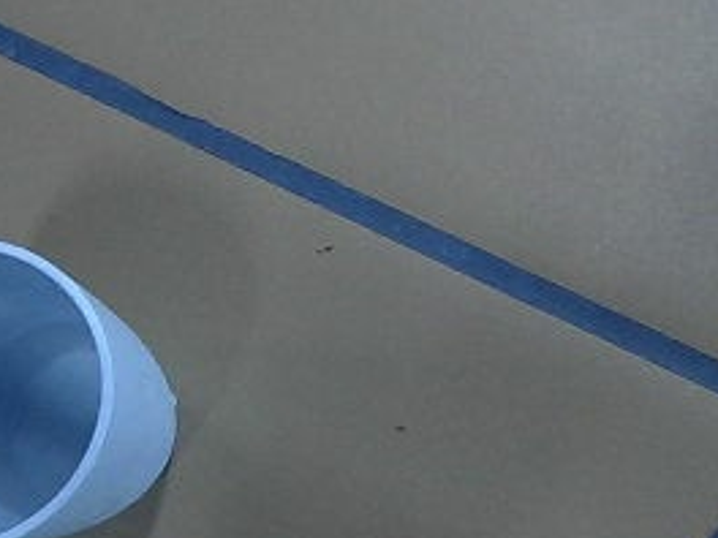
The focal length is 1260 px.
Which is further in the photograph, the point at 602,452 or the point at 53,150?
the point at 53,150

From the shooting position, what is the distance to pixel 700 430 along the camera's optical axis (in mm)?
394

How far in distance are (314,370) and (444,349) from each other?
0.142ft

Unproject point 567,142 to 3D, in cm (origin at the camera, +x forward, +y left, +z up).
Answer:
(42.0, -7.0, 4.2)

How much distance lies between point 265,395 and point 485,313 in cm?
7.7

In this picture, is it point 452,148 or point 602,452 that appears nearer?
point 602,452

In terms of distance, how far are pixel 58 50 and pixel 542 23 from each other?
0.166 m

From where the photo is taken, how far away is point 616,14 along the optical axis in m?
0.427

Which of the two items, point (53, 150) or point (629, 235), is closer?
point (629, 235)

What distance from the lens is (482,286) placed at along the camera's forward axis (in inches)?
16.24

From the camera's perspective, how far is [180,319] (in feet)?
1.388

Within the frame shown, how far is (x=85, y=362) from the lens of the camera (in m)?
0.419

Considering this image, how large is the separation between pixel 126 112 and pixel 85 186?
2.9 cm

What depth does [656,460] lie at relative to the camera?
1.291 ft

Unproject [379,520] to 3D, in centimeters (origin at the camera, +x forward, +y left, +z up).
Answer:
(40.1, -0.6, -8.1)

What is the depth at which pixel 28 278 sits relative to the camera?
0.341 meters

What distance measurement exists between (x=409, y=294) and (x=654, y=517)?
107 millimetres

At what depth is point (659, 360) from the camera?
40.0 centimetres

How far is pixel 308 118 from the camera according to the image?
17.02 inches

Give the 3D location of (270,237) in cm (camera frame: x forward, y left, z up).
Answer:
(42.5, 2.9, 1.0)

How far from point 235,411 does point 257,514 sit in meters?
0.035
